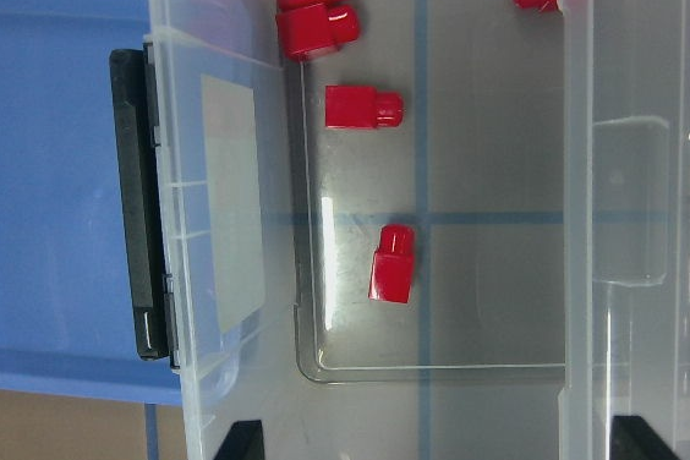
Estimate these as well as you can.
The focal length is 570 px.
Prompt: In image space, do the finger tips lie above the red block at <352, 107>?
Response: No.

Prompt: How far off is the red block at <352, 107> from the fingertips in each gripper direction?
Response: Should be 4.1 cm to the left, 11.5 cm up and 26.6 cm forward.

